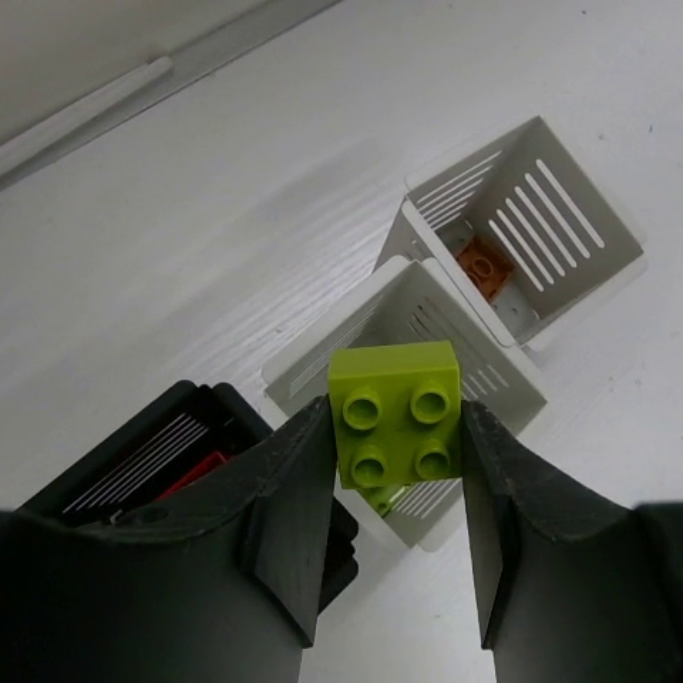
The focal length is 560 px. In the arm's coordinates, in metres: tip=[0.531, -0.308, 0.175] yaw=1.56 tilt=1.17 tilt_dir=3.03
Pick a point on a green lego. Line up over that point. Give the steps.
Green lego: pixel (394, 394)
Spot straight below the gripper: (397, 410)
Error right in the picture ≈ -0.003 m
Error up in the picture ≈ 0.001 m
Picture right, in the arm's axes = (cos(yaw), sin(yaw)) = (cos(1.56), sin(1.56)) = (0.011, 1.000)
Picture up, in the arm's axes = (-sin(yaw), cos(yaw)) = (-1.000, 0.011)
Move = error right × picture right + error up × picture up = -0.003 × (0.011, 1.000) + 0.001 × (-1.000, 0.011) = (-0.001, -0.003) m
Target = tip + move = (0.531, -0.308) + (-0.001, -0.003) = (0.530, -0.311) m
Distance to move = √((-0.001)² + (-0.003)²) = 0.003 m
Lined up to begin with (within 0.02 m)? 0.003 < 0.02, so yes
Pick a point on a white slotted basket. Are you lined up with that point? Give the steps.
White slotted basket: pixel (515, 191)
Spot straight below the gripper: (397, 410)
Error right in the picture ≈ 0.077 m
Error up in the picture ≈ 0.128 m
Picture right, in the arm's axes = (cos(yaw), sin(yaw)) = (cos(1.56), sin(1.56)) = (0.011, 1.000)
Picture up, in the arm's axes = (-sin(yaw), cos(yaw)) = (-1.000, 0.011)
Move = error right × picture right + error up × picture up = 0.077 × (0.011, 1.000) + 0.128 × (-1.000, 0.011) = (-0.127, 0.078) m
Target = tip + move = (0.531, -0.308) + (-0.127, 0.078) = (0.404, -0.230) m
Distance to move = √((-0.127)² + 0.078²) = 0.149 m
Lined up (within 0.02 m)? 0.149 ≥ 0.02, so no
